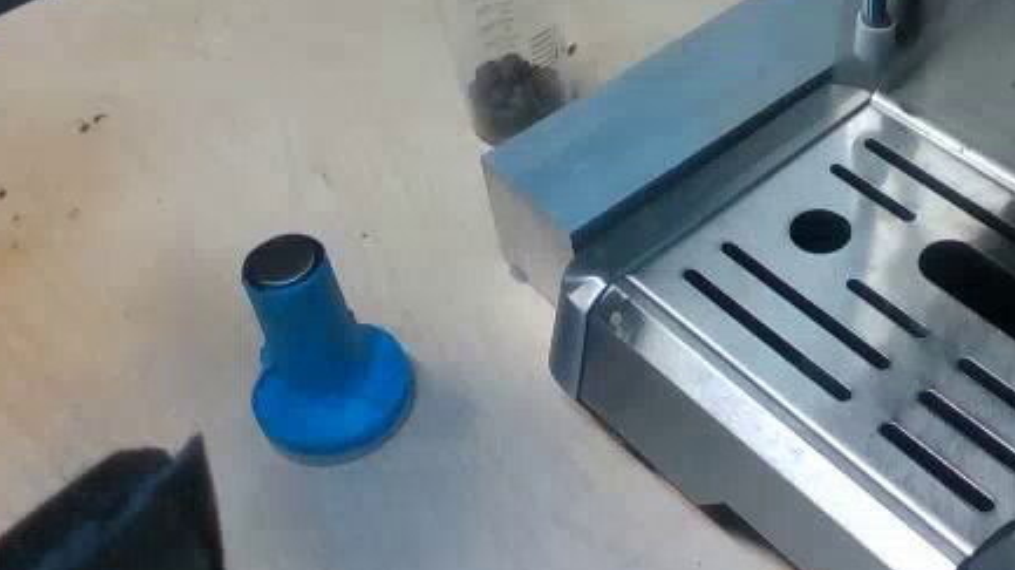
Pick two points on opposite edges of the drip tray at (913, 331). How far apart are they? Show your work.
Physical size ≈ 13.0 cm
Opposite edges: (745, 519), (1009, 193)
Size in pixels = √((1009 − 745)² + (519 − 193)²) = 419 px
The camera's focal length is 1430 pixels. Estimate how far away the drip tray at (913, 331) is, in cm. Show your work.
Distance = focal length × physical size ÷ size in pixels = 1430 × 13.0 ÷ 419 = 44.4 cm
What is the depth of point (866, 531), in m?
0.367
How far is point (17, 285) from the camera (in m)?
0.526
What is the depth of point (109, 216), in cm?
54.9
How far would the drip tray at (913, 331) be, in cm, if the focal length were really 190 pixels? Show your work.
Distance = focal length × physical size ÷ size in pixels = 190 × 13.0 ÷ 419 = 5.9 cm
